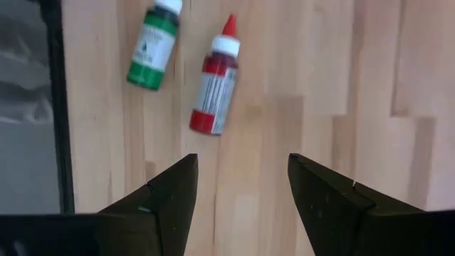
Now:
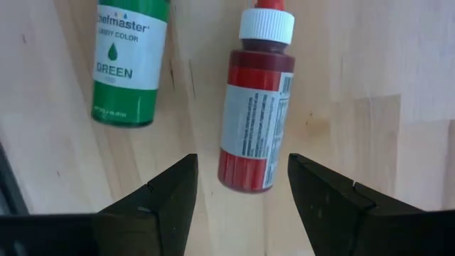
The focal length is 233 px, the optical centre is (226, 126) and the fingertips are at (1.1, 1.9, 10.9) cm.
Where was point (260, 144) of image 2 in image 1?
[211, 106]
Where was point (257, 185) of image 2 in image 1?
[207, 128]
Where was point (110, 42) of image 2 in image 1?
[144, 41]
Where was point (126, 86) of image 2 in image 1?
[148, 65]
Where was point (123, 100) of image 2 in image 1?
[145, 72]
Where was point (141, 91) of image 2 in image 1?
[155, 69]
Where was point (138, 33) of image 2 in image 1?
[159, 40]
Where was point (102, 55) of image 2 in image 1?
[139, 47]
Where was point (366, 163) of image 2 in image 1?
[283, 137]
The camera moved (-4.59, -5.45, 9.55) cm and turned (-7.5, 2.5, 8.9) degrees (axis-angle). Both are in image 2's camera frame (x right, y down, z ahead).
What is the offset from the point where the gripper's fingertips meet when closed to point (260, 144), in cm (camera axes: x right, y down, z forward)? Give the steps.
Same point in image 1: (211, 106)
Lens distortion: small
Without the rotation = (211, 106) rotated by (7.5, -2.5, -8.9) degrees = (195, 78)
Disparity in y = 78 − 144 = -66 px
Pixels from centre = 78 − 126 = -48 px
Depth = (focal length × move down − pixels from centre × move ahead) / disparity = (233 × (-5.45) − (-48) × 9.55) / (-66) = (-1269.85 − (-458.4)) / (-66) = -811.45 / (-66) = 12.3 cm
Right of the camera = (x − centre x) × depth / focal length = (260 − 226) × 12.3 / 233 = 1.8 cm
Down from the camera = (y − centre y) × depth / focal length = (144 − 126) × 12.3 / 233 = 1.0 cm
From the fingertips = (right, down, depth) − fingertips = (1.8, 1.0, 12.3) − (1.1, 1.9, 10.9) = (0.7, -0.9, 1.4) cm
Is that point where the fingertips would close? no
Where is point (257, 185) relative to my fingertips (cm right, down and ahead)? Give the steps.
Same point in image 1: (207, 128)
Lens distortion: small
Without the rotation = (207, 128) rotated by (7.5, -2.5, -8.9) degrees = (195, 101)
Disparity in y = 101 − 185 = -84 px
Pixels from centre = 101 − 126 = -25 px
Depth = (focal length × move down − pixels from centre × move ahead) / disparity = (233 × (-5.45) − (-25) × 9.55) / (-84) = (-1269.85 − (-238.75)) / (-84) = -1031.1 / (-84) = 12.3 cm
Right of the camera = (x − centre x) × depth / focal length = (257 − 226) × 12.3 / 233 = 1.6 cm
Down from the camera = (y − centre y) × depth / focal length = (185 − 126) × 12.3 / 233 = 3.1 cm
From the fingertips = (right, down, depth) − fingertips = (1.6, 3.1, 12.3) − (1.1, 1.9, 10.9) = (0.5, 1.2, 1.4) cm
Is that point where the fingertips would close? maybe
